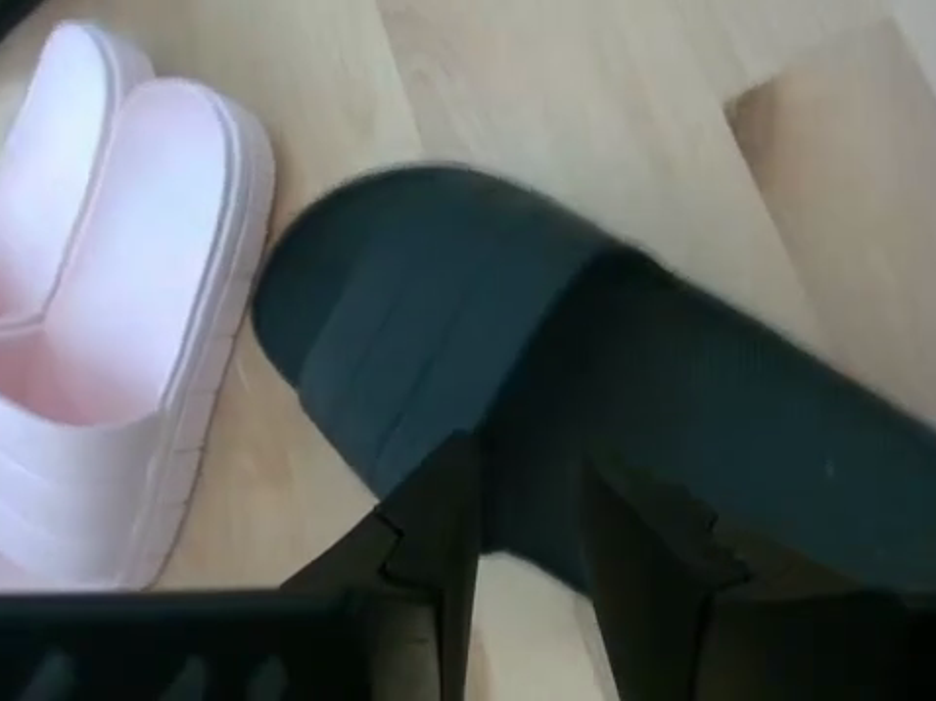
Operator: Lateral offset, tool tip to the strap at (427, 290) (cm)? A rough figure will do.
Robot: From here, 2 cm left.
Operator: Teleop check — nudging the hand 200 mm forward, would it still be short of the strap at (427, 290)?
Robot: no
